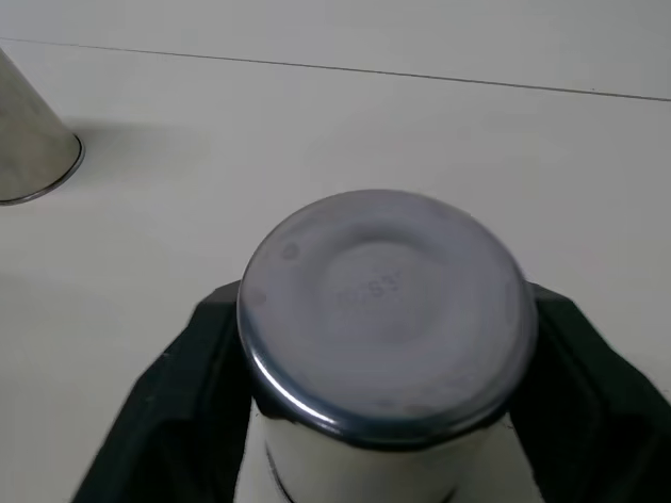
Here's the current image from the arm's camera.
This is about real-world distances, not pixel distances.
Q: How far do you reckon the spot at pixel (271, 259) is from the spot at pixel (401, 466)?
A: The vector from the spot at pixel (271, 259) to the spot at pixel (401, 466) has a length of 3.8 cm.
Q: Find the depth of the spot at pixel (276, 249).
A: Seen from the camera, the spot at pixel (276, 249) lies at a depth of 7.3 cm.
Q: Of the two, the spot at pixel (79, 165) and the spot at pixel (401, 466), which one is farther back?
A: Out of the spot at pixel (79, 165) and the spot at pixel (401, 466), the one further from the camera is the spot at pixel (79, 165).
Q: Between the spot at pixel (460, 375) and the spot at pixel (230, 452), what's the distance?
A: distance from the spot at pixel (460, 375) to the spot at pixel (230, 452) is roughly 3.9 cm
Q: Please determine how far apart the spot at pixel (79, 165) and the spot at pixel (364, 196) are.
A: Straight-line distance, the spot at pixel (79, 165) to the spot at pixel (364, 196): 19.9 cm.
Q: Can you tell how far the spot at pixel (364, 196) is from the camera?
A: Relative to the camera, the spot at pixel (364, 196) sits at a depth of 8.1 cm.
